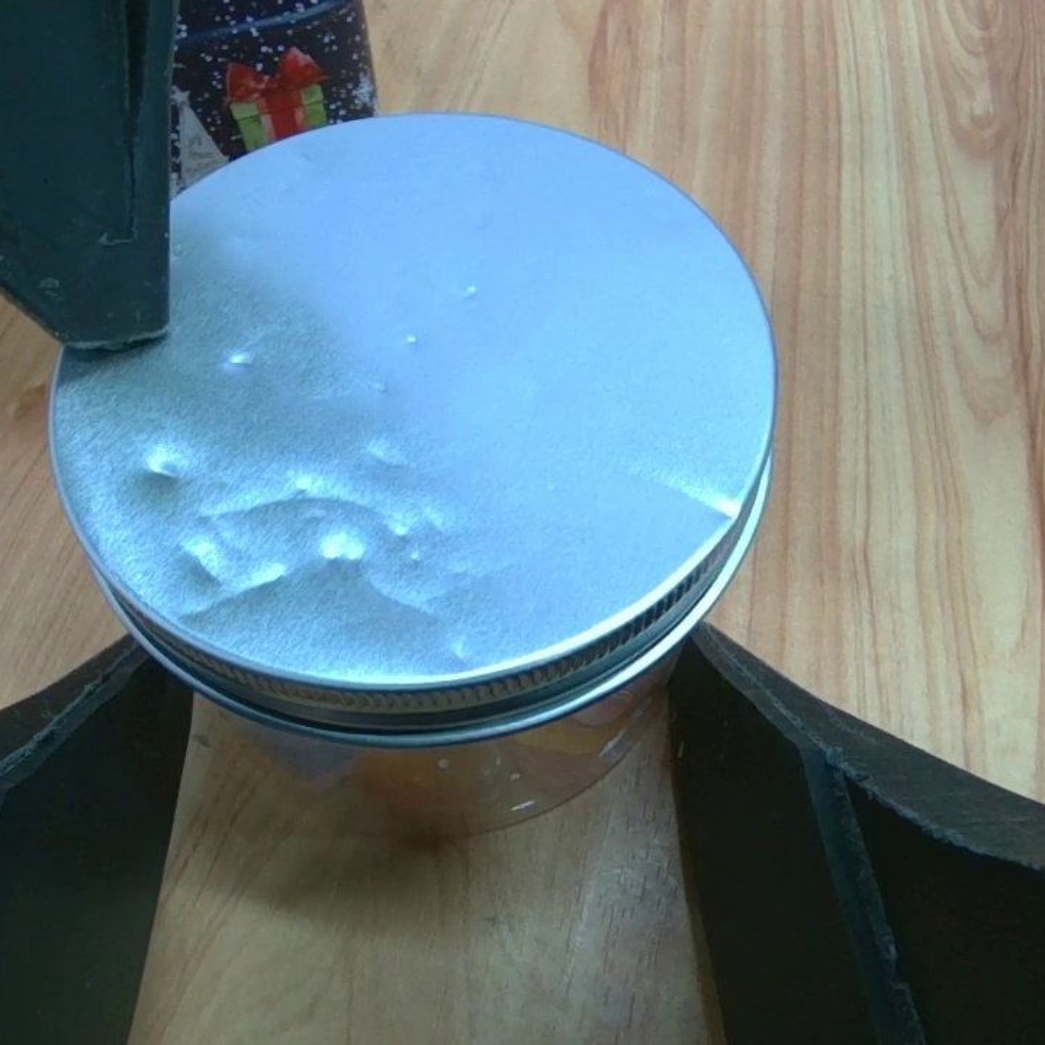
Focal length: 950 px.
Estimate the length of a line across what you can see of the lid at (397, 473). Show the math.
True span ≈ 8.2 cm
Endpoints: (229, 723), (614, 151)
Apparent span = √((614 − 229)² + (723 − 151)²) = 689 px
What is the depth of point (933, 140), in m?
0.214
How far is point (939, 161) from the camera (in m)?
0.210
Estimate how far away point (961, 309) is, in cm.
18.7
